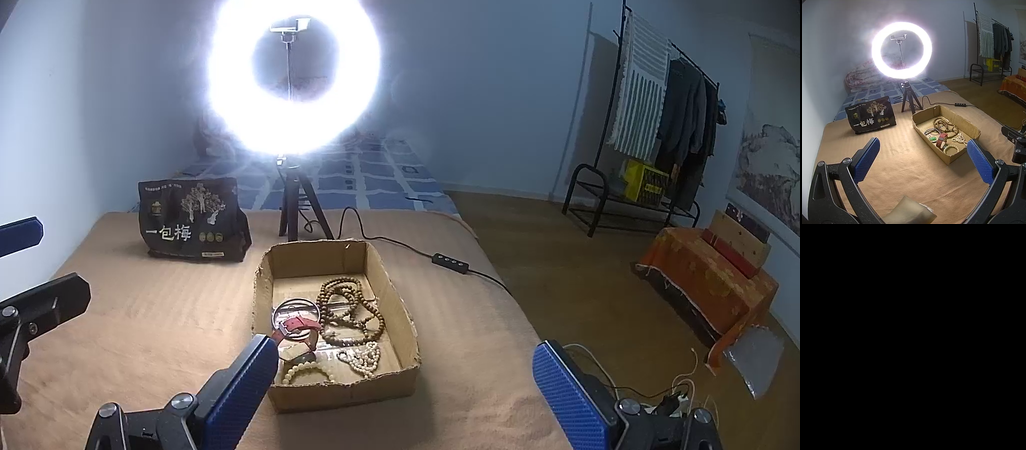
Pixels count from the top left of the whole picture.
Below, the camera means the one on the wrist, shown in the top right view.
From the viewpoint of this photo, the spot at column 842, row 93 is 95.5 cm away.
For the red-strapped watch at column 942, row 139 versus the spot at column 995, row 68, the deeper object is the spot at column 995, row 68.
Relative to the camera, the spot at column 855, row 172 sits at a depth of 6.5 cm.
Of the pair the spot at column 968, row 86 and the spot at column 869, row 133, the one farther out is the spot at column 968, row 86.
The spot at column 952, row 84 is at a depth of 184.8 cm.
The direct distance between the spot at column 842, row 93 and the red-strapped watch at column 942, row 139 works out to 111.1 cm.
